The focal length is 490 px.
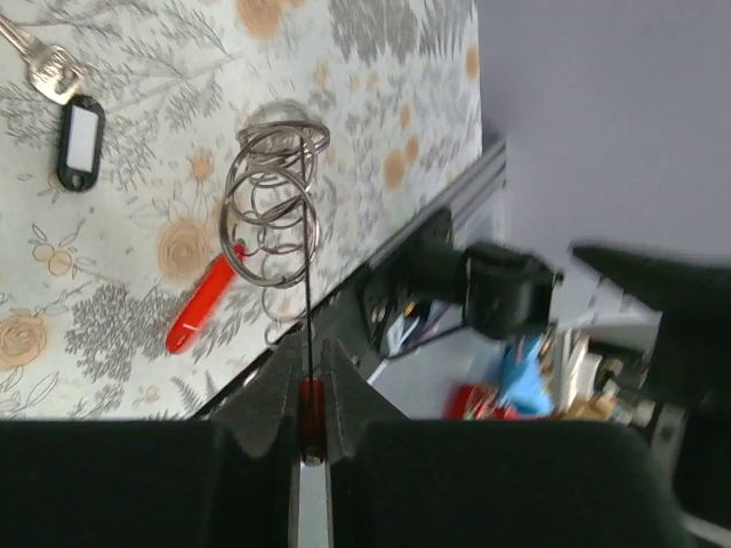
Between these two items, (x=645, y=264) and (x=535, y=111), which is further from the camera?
(x=535, y=111)

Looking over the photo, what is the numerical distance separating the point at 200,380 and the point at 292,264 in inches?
4.60

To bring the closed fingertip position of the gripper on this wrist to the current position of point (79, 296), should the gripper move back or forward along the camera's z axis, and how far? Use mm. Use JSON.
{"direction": "forward", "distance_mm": 100}

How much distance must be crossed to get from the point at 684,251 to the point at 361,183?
0.502 m

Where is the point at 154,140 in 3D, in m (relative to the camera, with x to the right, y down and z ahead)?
(-0.121, -0.076, 0.271)

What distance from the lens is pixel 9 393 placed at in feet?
0.741

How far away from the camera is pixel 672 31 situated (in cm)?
58.3

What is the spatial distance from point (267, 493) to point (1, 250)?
231mm

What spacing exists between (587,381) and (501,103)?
3.255 ft

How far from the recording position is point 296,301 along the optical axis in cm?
40.4

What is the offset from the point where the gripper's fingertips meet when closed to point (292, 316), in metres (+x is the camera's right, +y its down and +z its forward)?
(-0.045, 0.015, 0.255)

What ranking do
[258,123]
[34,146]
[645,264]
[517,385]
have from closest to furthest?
[645,264], [34,146], [258,123], [517,385]

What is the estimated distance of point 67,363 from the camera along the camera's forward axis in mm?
249

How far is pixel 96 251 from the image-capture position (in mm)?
253

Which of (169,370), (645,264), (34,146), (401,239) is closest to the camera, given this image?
(645,264)

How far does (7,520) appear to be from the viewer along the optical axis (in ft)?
0.092

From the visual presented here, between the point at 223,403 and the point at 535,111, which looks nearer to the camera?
the point at 223,403

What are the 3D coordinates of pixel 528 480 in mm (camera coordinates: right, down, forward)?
(11, 14, 33)

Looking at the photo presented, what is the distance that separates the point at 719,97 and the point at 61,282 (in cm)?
69.3

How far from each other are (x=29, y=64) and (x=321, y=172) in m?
0.225

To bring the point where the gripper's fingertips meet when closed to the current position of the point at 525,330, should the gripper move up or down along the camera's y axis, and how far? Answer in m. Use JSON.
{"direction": "down", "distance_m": 0.032}

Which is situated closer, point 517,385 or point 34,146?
point 34,146

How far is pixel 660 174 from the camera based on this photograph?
667 mm

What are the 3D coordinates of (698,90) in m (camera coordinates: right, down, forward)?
(0.384, -0.212, 0.601)

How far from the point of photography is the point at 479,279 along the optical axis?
1.540 feet

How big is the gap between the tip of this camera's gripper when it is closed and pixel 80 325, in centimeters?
17.3

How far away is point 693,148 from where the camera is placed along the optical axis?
63.3 cm
